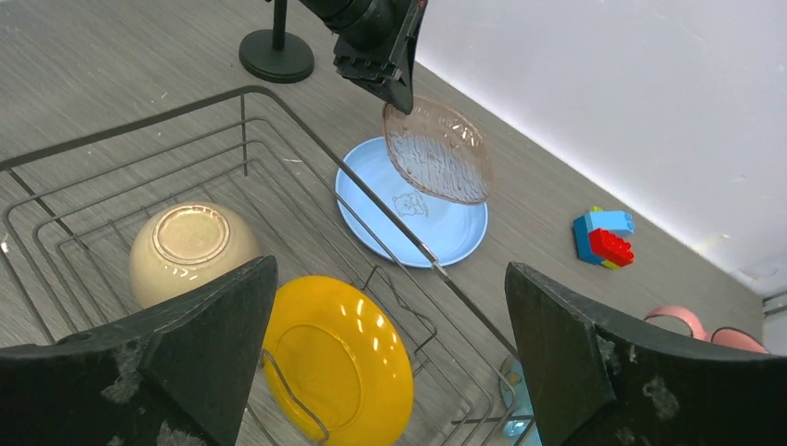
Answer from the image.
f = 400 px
Q1. right or left: where does the speckled pink mug have to go to get to the beige bowl @ column 195, row 242?
A1. left

Q2. Pick the beige bowl @ column 195, row 242 as your reference: is the yellow plate @ column 331, row 343 to the left or to the right in the frame?
A2. right

Q3. Looking at this image, if the gripper moves 2 inches forward, will the fingertips stop short of the speckled pink mug? Write 1 for yes and 0 for no.
A3. 1

Q4. Determine whether a 3 inches forward translation of the gripper leaves the fingertips short of the point level with the beige bowl @ column 195, row 242. Write 1 for yes and 0 for no.
A4. 1

Q5. In screen terms, is the speckled pink mug up or down from the beige bowl @ column 195, row 242?
A5. down

Q6. After the gripper moves 0.69 inches in its pointing direction, are the fingertips short of the point level with the yellow plate @ column 331, row 343? Write 1 for yes and 0 for no.
A6. 1

Q7. Is the yellow plate @ column 331, row 343 located up or down from the beige bowl @ column 195, row 242, as seen in the picture?
A7. down

